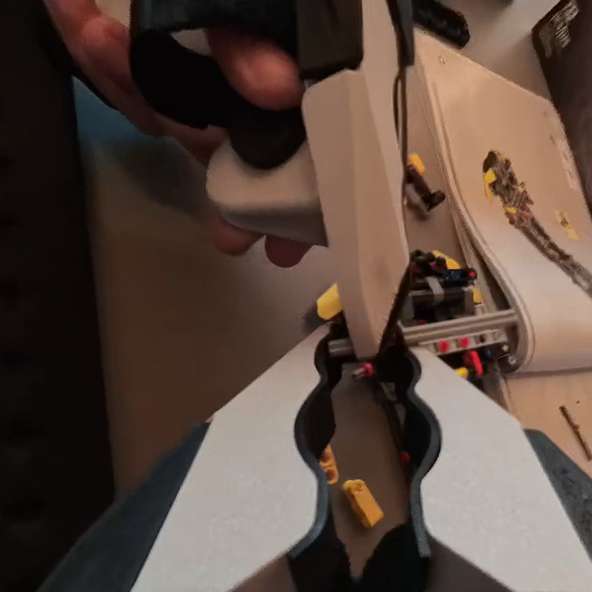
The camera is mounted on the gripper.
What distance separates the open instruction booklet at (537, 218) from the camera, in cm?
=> 36 cm
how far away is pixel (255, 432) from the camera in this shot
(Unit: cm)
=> 9 cm
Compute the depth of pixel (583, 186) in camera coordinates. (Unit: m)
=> 0.43 m
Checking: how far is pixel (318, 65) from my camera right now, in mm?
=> 115 mm
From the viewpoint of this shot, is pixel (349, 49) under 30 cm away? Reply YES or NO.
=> YES
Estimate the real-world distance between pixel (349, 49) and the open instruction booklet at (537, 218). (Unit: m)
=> 0.31 m
